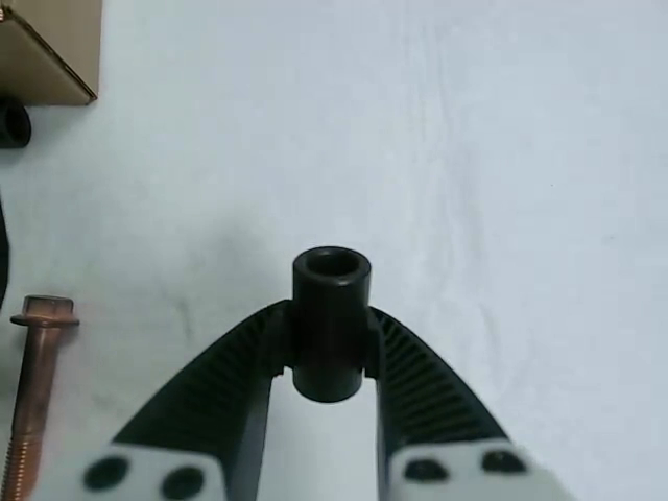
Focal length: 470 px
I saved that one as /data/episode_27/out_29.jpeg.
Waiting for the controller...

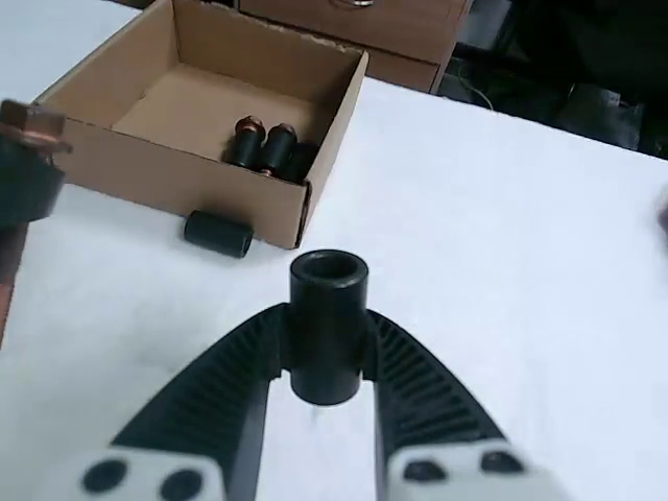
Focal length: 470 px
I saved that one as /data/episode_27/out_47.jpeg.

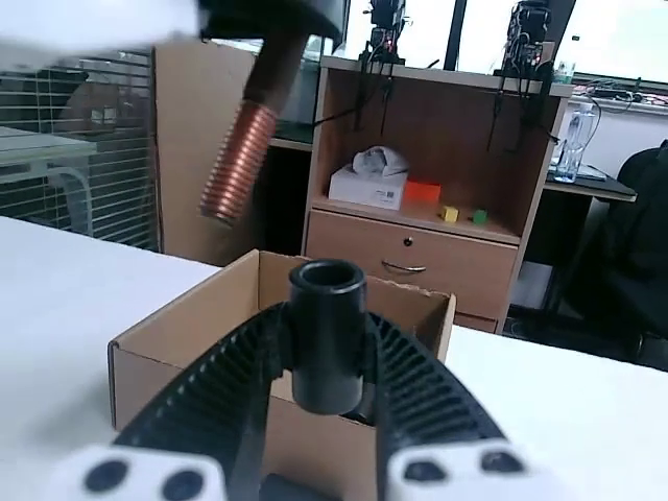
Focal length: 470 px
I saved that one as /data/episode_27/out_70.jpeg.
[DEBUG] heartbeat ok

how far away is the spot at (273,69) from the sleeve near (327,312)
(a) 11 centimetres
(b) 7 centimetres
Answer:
b
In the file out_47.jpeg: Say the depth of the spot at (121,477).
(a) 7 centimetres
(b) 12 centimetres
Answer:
a
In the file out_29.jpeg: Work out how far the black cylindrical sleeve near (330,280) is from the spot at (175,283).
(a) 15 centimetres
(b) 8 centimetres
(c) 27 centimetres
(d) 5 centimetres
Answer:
b
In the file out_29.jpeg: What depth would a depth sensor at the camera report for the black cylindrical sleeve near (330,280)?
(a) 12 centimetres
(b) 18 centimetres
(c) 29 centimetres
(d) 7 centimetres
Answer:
a
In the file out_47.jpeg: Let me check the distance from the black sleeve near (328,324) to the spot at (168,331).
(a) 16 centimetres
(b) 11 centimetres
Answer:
a
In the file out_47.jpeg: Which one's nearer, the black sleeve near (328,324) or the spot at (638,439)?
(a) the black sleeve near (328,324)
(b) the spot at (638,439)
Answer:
a
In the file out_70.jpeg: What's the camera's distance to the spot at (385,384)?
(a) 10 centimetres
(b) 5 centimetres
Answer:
a
